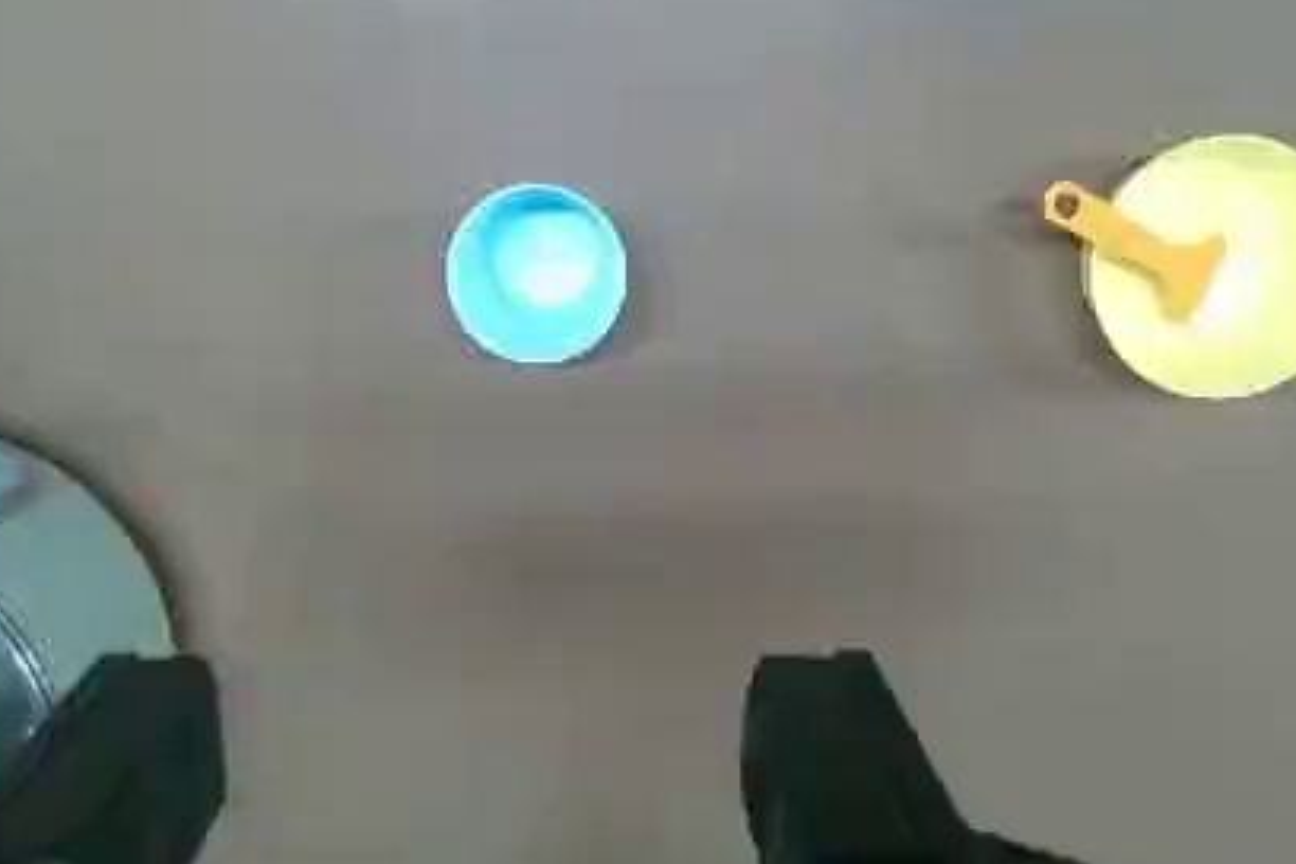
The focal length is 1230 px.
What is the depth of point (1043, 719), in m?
0.624
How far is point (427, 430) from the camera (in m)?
0.615
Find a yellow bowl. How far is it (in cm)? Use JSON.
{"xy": [1284, 284], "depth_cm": 57.4}
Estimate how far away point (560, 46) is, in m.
0.587
